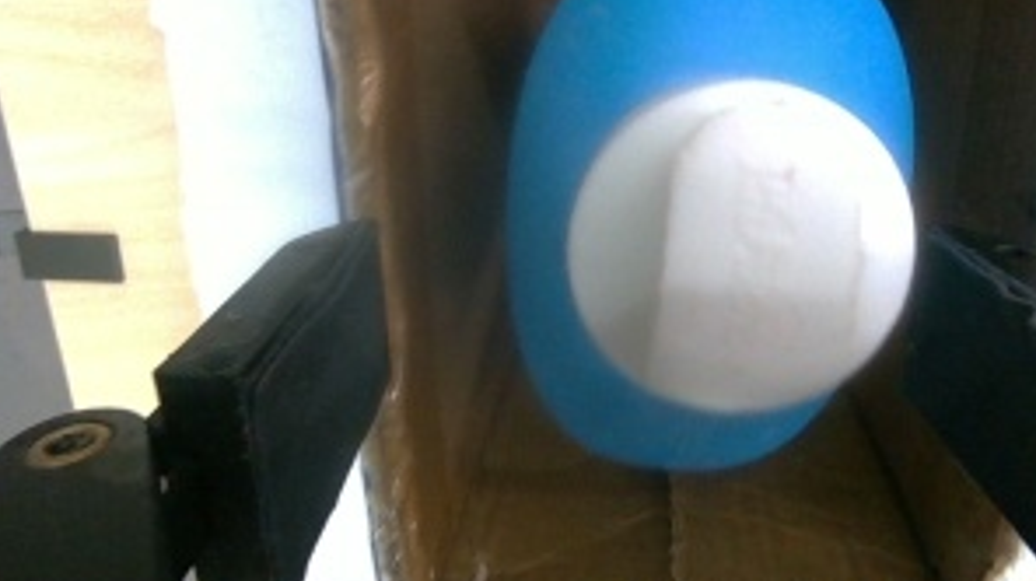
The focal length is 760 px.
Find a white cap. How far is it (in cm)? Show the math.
Pixel: (743, 222)
Opposite edges: (568, 246), (911, 246)
Size in the image = 911 − 568 = 343 px
True size ≈ 3.0 cm
Distance from the camera = focal length × true size ÷ size in the image = 760 × 3.0 ÷ 343 = 6.6 cm
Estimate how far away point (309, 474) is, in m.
0.074
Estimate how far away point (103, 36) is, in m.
0.289
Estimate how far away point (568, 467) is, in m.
0.164
